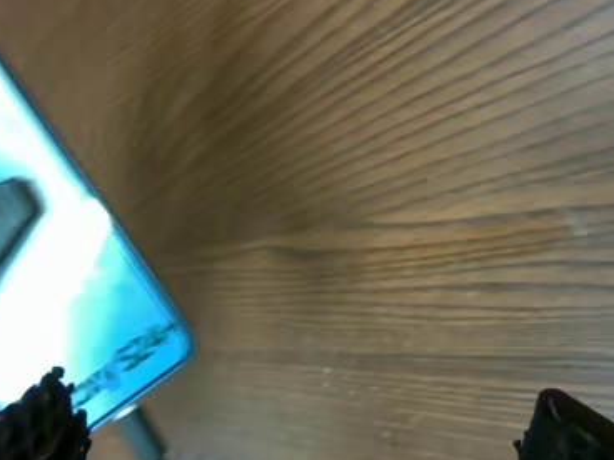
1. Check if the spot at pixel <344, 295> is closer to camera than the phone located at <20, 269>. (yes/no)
No.
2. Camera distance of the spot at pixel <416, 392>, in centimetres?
28.3 centimetres.
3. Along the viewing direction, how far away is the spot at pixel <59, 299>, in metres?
0.204 metres.
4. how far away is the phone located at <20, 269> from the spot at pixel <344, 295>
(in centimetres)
16.2 centimetres.
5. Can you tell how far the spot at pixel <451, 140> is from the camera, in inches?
9.4 inches.
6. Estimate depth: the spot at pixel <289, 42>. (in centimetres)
28.6 centimetres.
